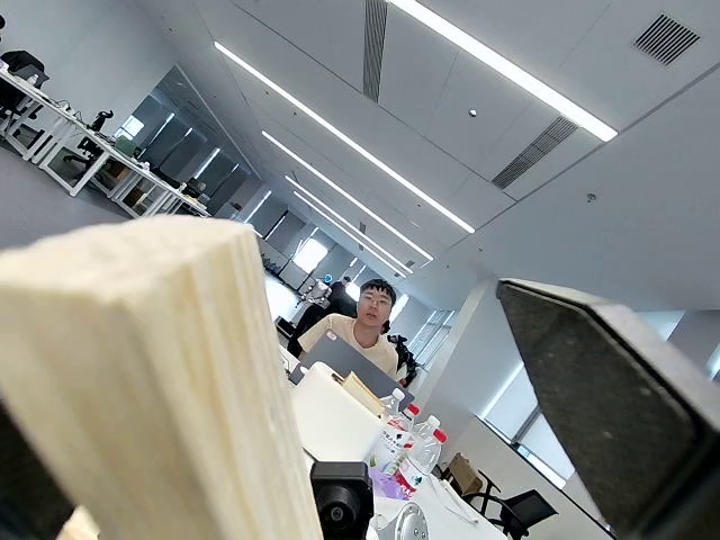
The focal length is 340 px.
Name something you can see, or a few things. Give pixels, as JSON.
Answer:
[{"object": "office ceiling", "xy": [507, 101]}]

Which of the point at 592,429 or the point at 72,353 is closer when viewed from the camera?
the point at 72,353

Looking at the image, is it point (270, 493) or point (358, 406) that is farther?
point (358, 406)

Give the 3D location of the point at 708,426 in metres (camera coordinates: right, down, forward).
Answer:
(0.055, 0.022, 0.052)

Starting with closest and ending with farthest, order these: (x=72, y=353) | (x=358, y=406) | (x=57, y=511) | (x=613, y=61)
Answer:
1. (x=72, y=353)
2. (x=57, y=511)
3. (x=358, y=406)
4. (x=613, y=61)

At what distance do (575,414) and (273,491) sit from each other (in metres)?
0.067

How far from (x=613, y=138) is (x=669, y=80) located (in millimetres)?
411

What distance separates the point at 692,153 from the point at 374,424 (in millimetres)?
2261

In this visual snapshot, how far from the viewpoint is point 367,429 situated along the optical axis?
2.607ft

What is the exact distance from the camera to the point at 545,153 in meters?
2.409

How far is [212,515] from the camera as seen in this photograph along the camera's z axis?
5.1 cm

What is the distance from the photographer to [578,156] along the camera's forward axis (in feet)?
7.431

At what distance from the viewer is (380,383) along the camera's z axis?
1.181 meters

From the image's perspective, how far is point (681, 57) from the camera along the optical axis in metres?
1.504

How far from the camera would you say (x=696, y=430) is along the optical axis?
5.3 cm

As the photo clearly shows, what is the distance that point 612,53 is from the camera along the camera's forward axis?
165.7 centimetres

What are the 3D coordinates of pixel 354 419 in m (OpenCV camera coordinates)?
(-0.001, 0.323, 0.804)

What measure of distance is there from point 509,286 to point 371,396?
916mm
